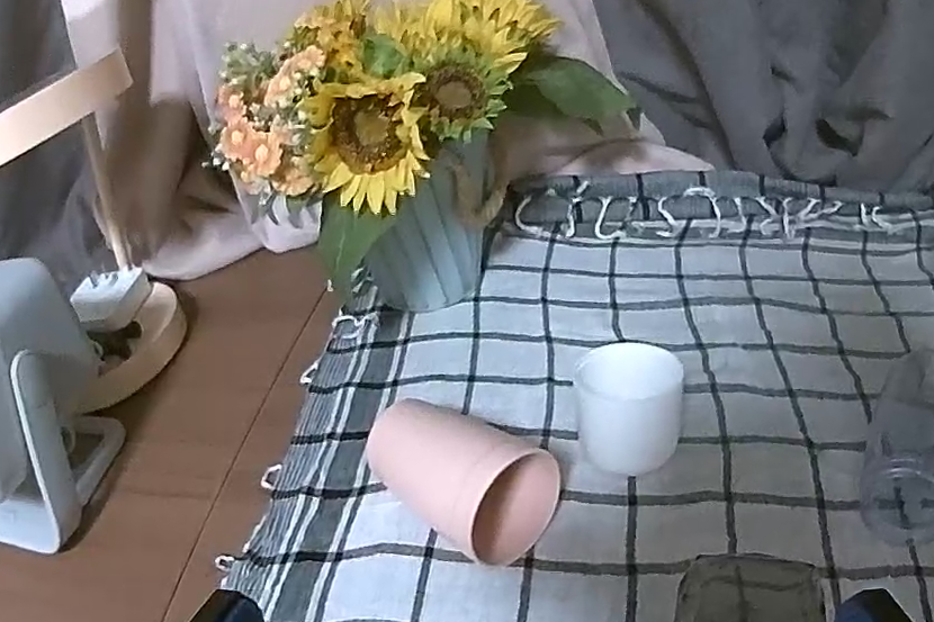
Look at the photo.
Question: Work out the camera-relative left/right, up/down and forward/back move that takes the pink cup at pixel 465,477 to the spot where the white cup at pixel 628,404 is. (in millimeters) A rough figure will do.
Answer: 89 to the right, 38 up and 32 forward

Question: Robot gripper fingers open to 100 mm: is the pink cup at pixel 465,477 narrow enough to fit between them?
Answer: Yes

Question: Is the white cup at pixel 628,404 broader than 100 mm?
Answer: No

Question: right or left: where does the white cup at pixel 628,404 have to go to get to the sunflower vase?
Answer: left

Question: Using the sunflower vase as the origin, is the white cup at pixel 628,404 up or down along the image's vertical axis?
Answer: down

